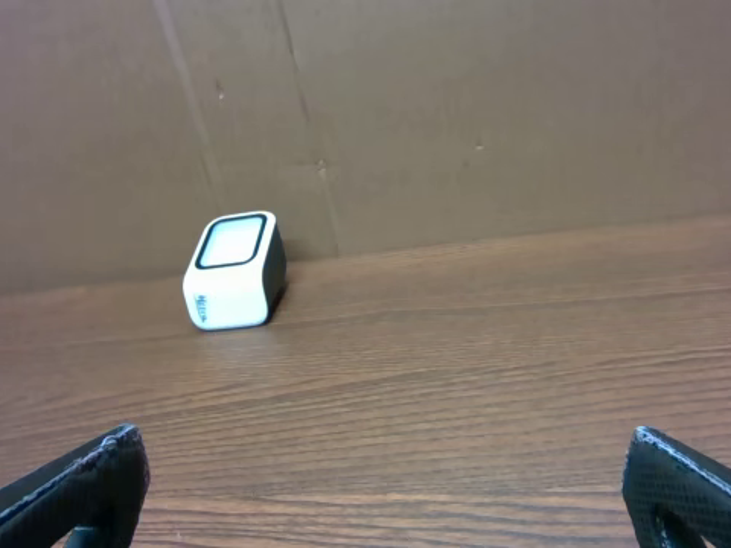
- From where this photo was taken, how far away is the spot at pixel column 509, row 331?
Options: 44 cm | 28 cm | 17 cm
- 44 cm
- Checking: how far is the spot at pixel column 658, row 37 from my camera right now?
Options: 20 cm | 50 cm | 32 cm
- 50 cm
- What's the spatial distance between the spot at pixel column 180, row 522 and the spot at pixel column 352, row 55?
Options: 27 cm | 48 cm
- 48 cm
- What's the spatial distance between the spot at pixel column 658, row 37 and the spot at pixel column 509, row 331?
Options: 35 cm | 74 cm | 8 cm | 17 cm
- 35 cm
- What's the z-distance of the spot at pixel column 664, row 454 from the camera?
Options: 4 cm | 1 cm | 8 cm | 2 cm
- 8 cm
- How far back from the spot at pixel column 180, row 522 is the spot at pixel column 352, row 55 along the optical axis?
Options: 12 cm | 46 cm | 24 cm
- 24 cm
